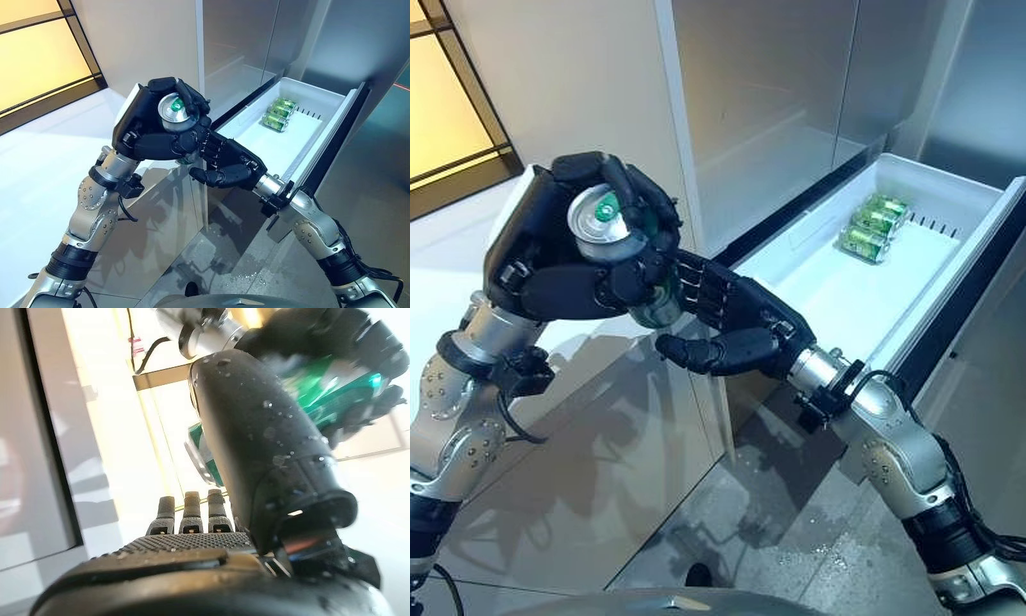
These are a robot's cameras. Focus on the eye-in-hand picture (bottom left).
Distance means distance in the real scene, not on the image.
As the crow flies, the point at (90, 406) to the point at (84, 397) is 1.3 cm.
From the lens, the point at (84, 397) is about 24.5 cm away.
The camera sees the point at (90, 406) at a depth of 24.5 cm.
